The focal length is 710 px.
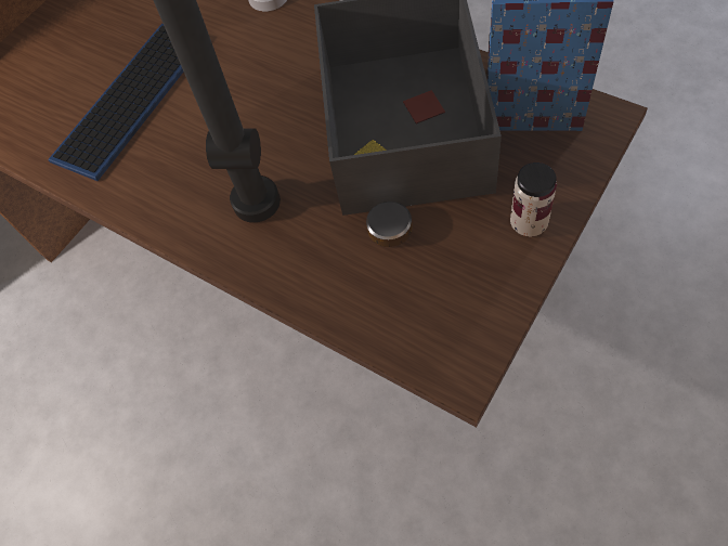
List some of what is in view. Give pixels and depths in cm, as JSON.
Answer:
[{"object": "tile", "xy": [424, 106], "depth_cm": 148.0}, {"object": "box", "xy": [545, 61], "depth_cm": 126.0}, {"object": "jar", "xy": [533, 198], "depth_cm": 120.2}, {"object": "keyboard", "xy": [120, 109], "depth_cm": 155.4}]

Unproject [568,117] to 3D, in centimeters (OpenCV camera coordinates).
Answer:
(40.1, -30.5, 138.3)

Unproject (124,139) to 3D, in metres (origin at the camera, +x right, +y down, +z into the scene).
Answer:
(-0.511, -0.285, 1.516)

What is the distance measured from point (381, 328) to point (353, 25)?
0.654 meters

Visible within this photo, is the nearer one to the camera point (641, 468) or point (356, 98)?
point (356, 98)

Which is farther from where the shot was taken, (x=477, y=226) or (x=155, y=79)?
(x=155, y=79)

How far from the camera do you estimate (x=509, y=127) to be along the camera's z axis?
1.424 meters

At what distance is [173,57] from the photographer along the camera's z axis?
1614mm

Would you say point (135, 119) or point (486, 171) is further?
point (135, 119)

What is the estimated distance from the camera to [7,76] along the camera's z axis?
5.474ft

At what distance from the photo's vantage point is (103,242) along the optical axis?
220.3cm

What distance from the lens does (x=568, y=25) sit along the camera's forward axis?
1.186 metres

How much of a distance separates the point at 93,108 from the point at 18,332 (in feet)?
2.783

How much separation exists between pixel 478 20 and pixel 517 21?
4.562 feet

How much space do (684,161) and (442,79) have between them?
3.272ft

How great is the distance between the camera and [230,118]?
117.2 centimetres

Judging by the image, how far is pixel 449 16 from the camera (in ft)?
4.847

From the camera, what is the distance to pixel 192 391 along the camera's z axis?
1.930m
